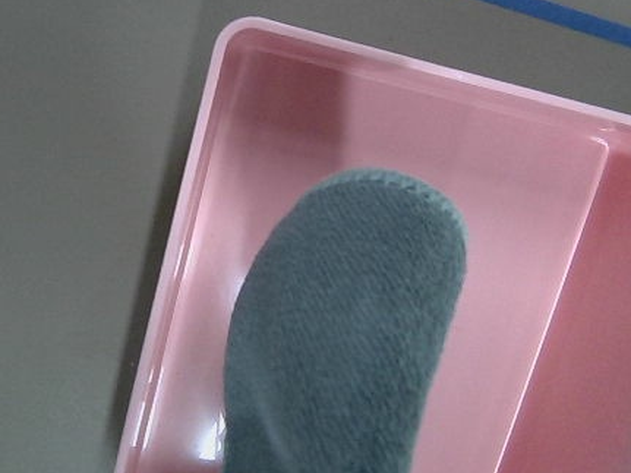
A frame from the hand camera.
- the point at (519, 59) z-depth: 15 inches.
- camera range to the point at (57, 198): 14 inches.
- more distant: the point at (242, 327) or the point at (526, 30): The point at (526, 30).
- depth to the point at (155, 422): 16 inches.
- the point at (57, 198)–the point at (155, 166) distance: 2 inches.
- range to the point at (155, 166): 14 inches.
